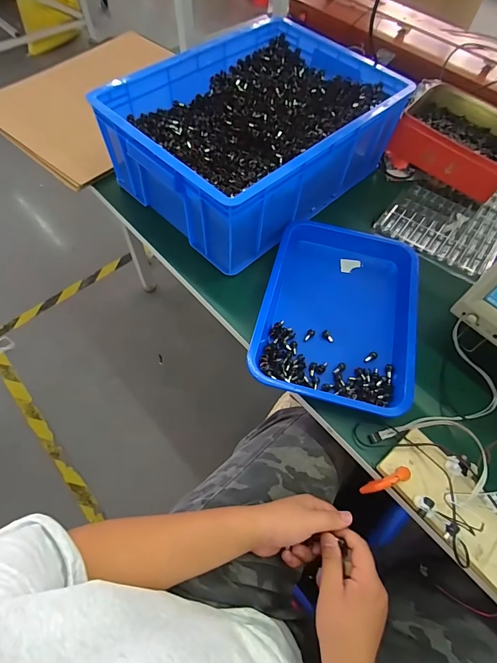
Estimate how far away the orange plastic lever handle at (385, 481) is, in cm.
45.9
